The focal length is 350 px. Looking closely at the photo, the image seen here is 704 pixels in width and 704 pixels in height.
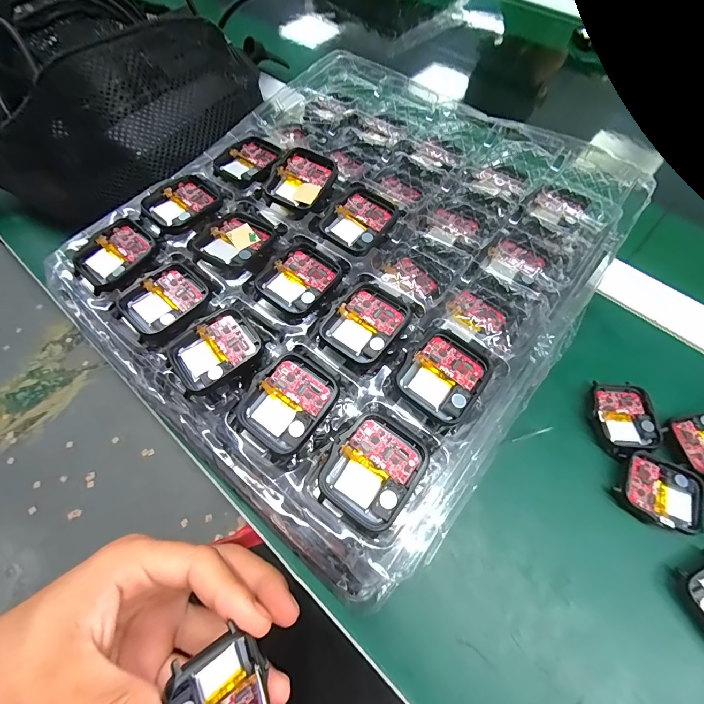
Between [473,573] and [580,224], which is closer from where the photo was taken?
[473,573]

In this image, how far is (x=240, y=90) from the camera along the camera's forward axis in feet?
1.086

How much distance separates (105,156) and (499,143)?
1.013 ft

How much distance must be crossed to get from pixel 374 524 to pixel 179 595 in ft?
0.400

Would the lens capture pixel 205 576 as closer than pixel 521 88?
Yes

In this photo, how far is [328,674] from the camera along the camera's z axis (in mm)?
251

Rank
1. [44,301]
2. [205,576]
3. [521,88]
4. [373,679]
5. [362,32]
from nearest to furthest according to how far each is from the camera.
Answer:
[205,576]
[373,679]
[362,32]
[521,88]
[44,301]

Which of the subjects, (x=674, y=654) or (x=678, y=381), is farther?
(x=678, y=381)

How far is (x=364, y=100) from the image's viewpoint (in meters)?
0.287

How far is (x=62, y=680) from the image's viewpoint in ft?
0.449

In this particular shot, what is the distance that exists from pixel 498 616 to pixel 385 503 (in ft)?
0.369

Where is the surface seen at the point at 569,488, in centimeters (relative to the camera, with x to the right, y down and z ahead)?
(13.8, 8.6, 22.4)

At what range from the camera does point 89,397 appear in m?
0.946

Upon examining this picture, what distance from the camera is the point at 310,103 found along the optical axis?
29.1 cm

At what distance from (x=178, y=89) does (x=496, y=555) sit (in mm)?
433

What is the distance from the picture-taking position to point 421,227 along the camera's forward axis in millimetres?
226

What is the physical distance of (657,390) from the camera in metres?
0.246

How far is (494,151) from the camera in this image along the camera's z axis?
25.2 centimetres

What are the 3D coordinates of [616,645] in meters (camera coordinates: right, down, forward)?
(0.141, 0.156, 0.189)

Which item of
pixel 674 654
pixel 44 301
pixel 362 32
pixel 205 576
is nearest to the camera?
pixel 205 576

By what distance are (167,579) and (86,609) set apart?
0.033 m

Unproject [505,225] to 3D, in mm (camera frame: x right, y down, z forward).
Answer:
(96, -80, 223)

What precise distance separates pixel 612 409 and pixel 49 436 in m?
1.191
